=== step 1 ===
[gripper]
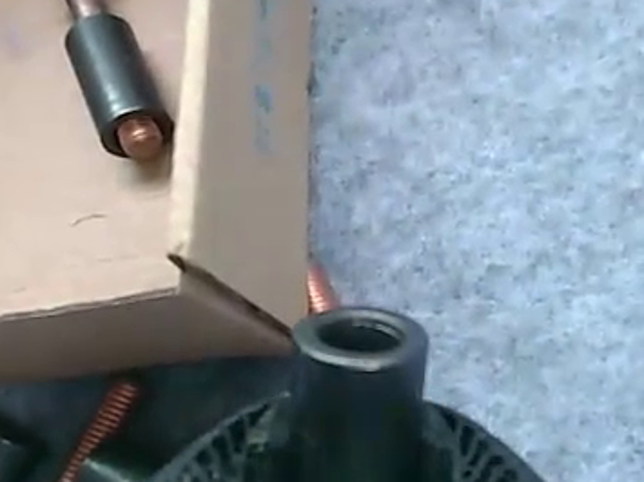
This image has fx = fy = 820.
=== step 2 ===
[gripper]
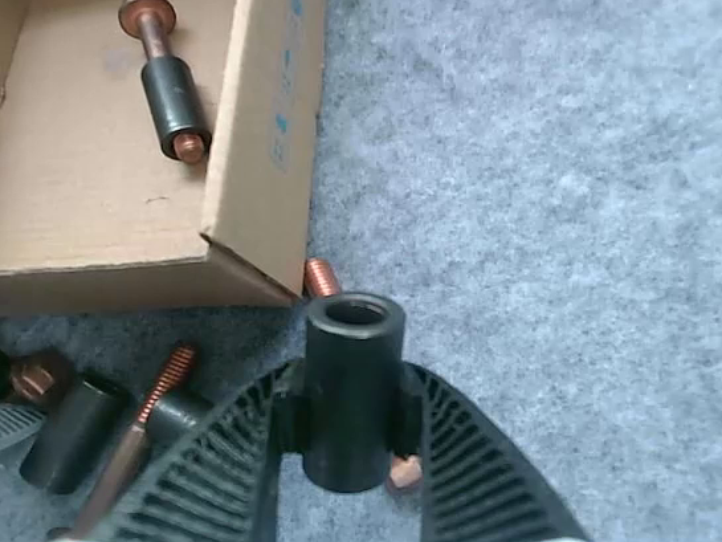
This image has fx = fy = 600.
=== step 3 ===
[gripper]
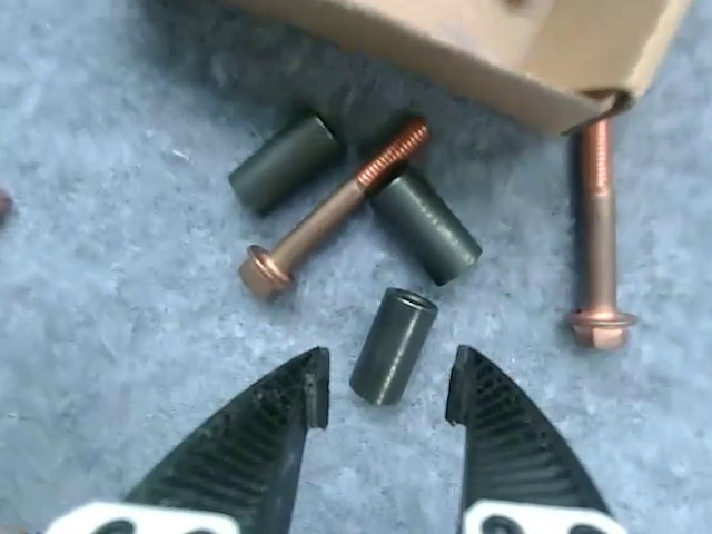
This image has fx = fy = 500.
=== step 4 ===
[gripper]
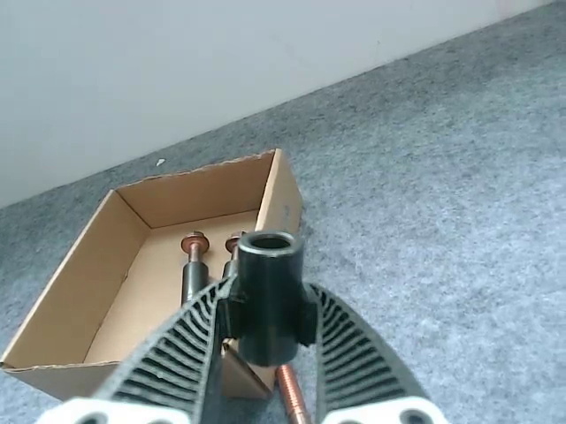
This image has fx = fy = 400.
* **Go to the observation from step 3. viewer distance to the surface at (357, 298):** 16.9 centimetres.
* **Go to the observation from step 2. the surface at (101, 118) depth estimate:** 24.1 centimetres.
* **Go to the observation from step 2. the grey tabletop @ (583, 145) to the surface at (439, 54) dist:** 6.0 centimetres.
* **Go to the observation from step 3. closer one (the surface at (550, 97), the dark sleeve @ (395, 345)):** The surface at (550, 97).
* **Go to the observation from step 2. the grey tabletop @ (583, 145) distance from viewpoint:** 18.1 centimetres.
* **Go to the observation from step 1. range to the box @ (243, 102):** 17.0 centimetres.
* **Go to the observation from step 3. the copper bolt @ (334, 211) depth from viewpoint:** 15.7 centimetres.
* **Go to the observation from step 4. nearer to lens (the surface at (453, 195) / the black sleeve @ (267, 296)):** The black sleeve @ (267, 296).
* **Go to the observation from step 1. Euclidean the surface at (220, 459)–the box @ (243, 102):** 8.4 centimetres.
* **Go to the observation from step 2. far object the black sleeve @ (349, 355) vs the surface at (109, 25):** The surface at (109, 25).
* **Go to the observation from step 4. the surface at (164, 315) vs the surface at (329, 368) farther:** The surface at (164, 315).
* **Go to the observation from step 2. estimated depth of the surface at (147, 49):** 22.5 centimetres.
